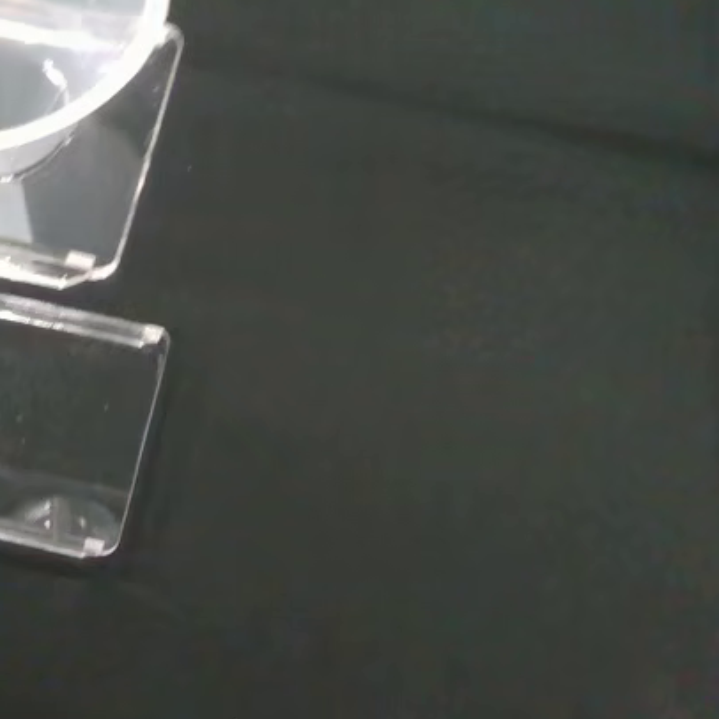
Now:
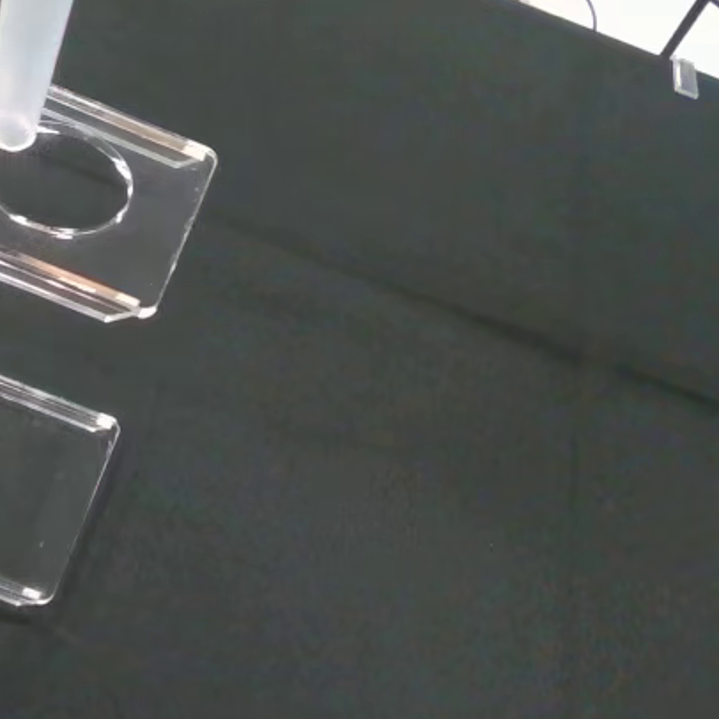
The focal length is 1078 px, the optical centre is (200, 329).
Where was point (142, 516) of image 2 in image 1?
[207, 437]
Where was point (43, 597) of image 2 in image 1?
[107, 547]
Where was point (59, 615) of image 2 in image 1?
[127, 565]
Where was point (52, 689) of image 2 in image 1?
[127, 650]
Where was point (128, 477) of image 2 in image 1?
[186, 395]
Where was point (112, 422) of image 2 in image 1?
[160, 332]
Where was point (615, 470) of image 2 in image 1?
out of view
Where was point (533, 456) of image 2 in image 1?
[669, 291]
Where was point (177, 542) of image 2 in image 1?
[251, 462]
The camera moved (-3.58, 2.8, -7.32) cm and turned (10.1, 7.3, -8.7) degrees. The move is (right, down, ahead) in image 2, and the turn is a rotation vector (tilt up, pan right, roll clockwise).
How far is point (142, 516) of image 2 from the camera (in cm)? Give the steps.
In image 1: (207, 437)
Lens distortion: small
With the camera's turn undone = (207, 437) rotated by (-10.1, -7.3, 8.7) degrees = (35, 625)
Disparity in y = 625 - 516 = 109 px
Pixels from centre = 625 - 329 = 296 px
Depth = (focal length * move down - pixels from centre * move ahead) / disparity = (1078 * 2.8 - 296 * (-7.32)) / 109 = (3018.4 - (-2166.72)) / 109 = 5185.12 / 109 = 47.6 cm
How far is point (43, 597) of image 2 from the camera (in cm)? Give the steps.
In image 1: (107, 547)
Lens distortion: small
With the camera's turn undone = (107, 547) rotated by (-10.1, -7.3, 8.7) degrees = (-92, 732)
Disparity in x = -92 - 43 = -135 px
Pixels from centre = -92 - 200 = -292 px
Depth = (focal length * move right - pixels from centre * move ahead) / disparity = (1078 * (-3.58) - (-292) * (-7.32)) / (-135) = (-3859.24 - 2137.44) / (-135) = -5996.68 / (-135) = 44.4 cm
